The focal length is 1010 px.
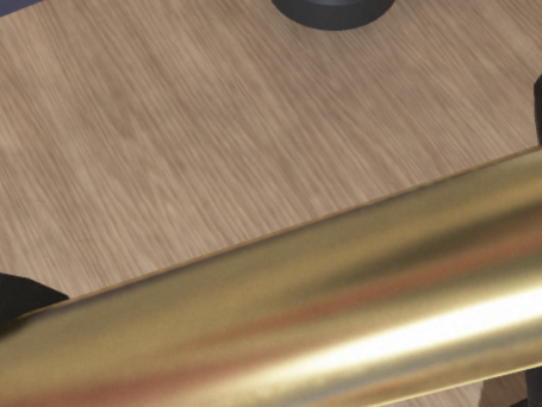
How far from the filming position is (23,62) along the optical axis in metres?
0.72

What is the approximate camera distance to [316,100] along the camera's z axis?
69.8cm

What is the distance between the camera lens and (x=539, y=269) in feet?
0.87

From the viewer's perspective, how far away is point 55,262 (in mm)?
638

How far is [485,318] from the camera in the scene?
274mm

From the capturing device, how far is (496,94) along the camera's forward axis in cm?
69.7

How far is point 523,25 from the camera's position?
0.73m
